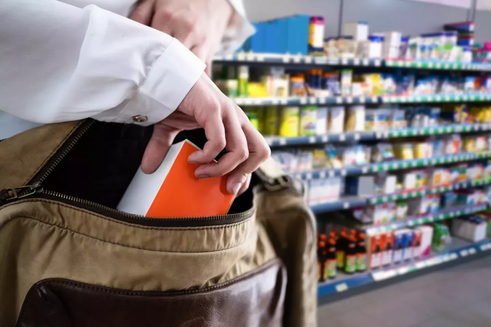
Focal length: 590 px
Question: Is the boxed product on shelf @ x=470, y=228 out past 6 meters from the camera? True or false?
Answer: false

Question: camera to the colorful packaging @ x=375, y=252 distance pls
In m, please. Reply in plain English.
Answer: About 3.31 meters from the camera.

Question: What's the camera's distance to the bottle with red cap @ x=331, y=260? In m, please. Reply in plain English.
Answer: That's 3.08 meters.

Question: what depth is the point at x=280, y=237 at
In m, please. Reply in plain English.
Answer: I'd say 1.25 meters.

Question: How far from the camera would you say the point at x=269, y=37 is? In m, please. Reply in plain English.
Answer: 2.78 meters.

Question: How far off is the point at x=427, y=152 from whoever took this picture? In m, please. Reply in plain English.
Answer: About 3.55 meters from the camera.

